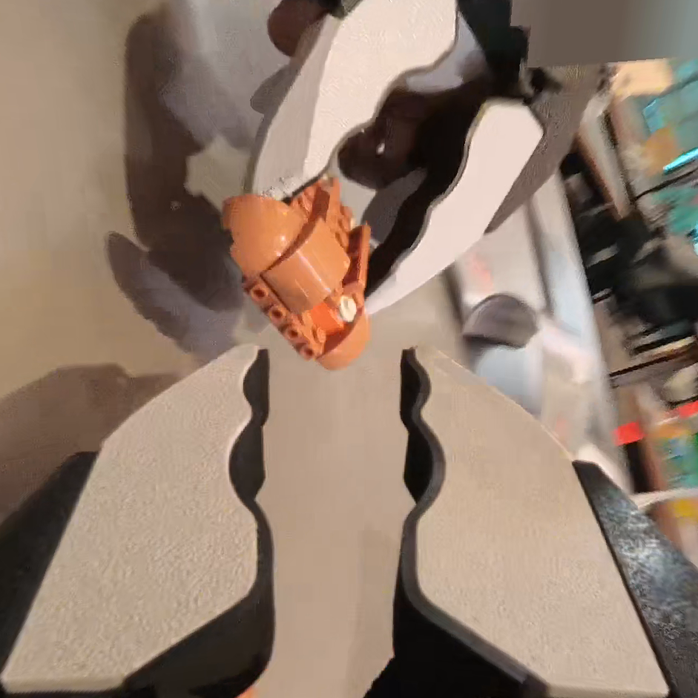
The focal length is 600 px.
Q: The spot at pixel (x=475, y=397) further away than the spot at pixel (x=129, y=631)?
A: yep
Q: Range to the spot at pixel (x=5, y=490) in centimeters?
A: 13.7 cm
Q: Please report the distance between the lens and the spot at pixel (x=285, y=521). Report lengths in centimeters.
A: 20.9 cm
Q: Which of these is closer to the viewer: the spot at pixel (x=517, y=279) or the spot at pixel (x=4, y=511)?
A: the spot at pixel (x=4, y=511)
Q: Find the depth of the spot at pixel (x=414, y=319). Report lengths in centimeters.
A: 34.9 cm
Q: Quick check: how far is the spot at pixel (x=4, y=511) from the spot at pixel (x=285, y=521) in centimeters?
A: 9.7 cm
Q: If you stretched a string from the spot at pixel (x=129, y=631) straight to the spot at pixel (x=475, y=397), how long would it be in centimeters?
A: 7.0 cm
